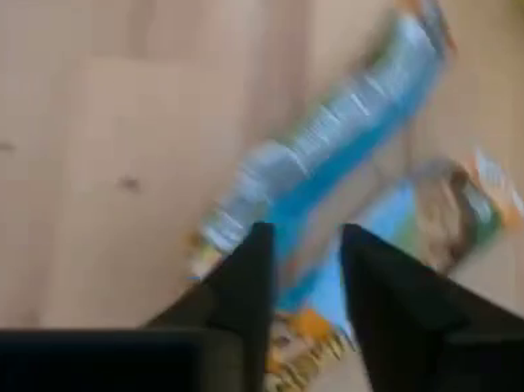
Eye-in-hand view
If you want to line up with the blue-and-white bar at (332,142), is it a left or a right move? Right, no doubt.
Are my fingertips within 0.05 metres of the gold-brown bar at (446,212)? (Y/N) N.
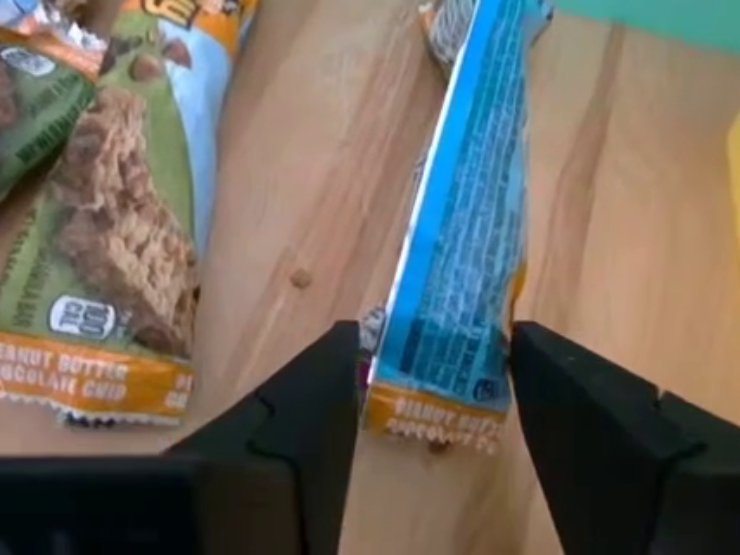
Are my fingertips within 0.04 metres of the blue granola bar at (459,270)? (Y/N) Y.
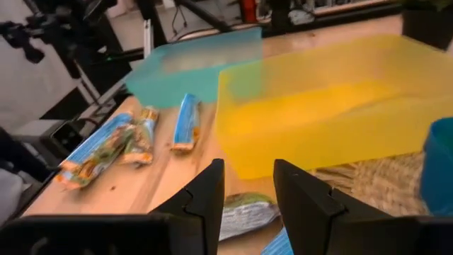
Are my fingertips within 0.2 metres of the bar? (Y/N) Y.
